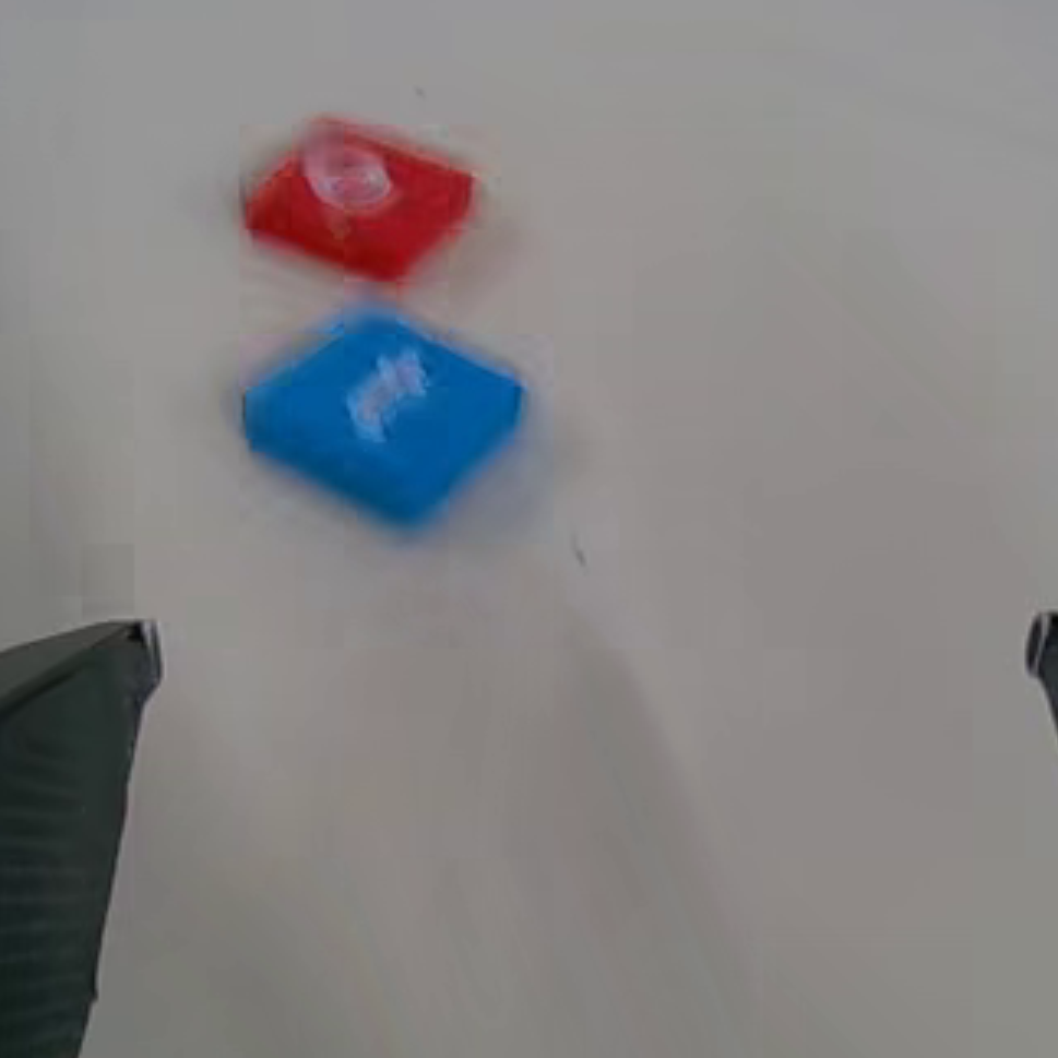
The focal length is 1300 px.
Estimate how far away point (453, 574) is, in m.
0.19
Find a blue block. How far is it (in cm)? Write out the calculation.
Location: (381, 414)
Opposite edges: (291, 361), (477, 465)
Size in pixels = √((477 - 291)² + (465 - 361)²) = 213 px
Actual size ≈ 3.4 cm
Depth = focal length × actual size / size in pixels = 1300 × 3.4 / 213 = 20.8 cm
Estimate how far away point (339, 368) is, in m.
0.20
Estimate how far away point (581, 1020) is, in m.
0.15
